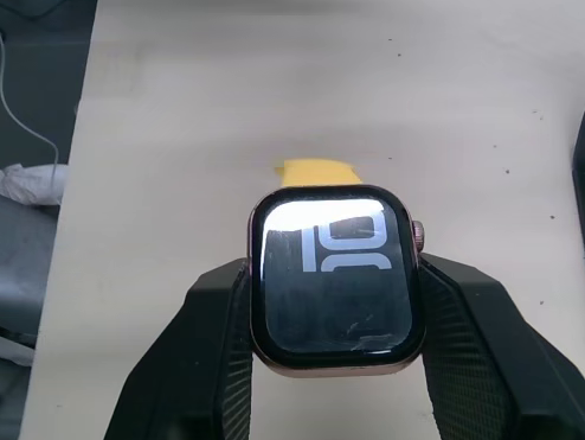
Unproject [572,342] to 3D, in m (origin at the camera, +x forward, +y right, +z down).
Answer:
(0.167, 0.099, 0.043)

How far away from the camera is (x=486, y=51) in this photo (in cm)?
26.2

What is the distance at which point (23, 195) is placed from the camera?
999 millimetres

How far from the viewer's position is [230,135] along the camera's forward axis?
0.210 meters

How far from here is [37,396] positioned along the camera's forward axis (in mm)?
145

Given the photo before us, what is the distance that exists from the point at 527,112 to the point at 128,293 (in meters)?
0.204

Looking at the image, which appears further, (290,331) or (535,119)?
(535,119)

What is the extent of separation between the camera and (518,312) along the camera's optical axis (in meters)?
0.070

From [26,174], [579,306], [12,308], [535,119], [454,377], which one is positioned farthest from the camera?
[26,174]

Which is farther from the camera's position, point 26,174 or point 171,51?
point 26,174

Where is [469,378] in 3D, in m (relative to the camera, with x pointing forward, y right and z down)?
(0.069, 0.026, 0.023)

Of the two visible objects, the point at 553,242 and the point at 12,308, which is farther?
the point at 12,308

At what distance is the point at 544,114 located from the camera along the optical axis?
23.5 centimetres

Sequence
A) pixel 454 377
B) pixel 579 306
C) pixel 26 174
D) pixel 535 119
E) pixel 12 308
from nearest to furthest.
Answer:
pixel 454 377, pixel 579 306, pixel 535 119, pixel 12 308, pixel 26 174

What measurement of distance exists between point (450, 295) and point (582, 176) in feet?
0.551

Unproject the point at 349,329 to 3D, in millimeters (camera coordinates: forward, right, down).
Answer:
(87, 10, 20)

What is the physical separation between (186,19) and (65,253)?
15.2 cm

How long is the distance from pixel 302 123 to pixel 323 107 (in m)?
0.016

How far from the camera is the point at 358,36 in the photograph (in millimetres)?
260

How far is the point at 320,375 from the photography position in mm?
87

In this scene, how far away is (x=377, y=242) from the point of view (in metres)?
0.096

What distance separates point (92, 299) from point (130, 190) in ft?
0.159

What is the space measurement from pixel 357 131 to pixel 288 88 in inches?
1.64
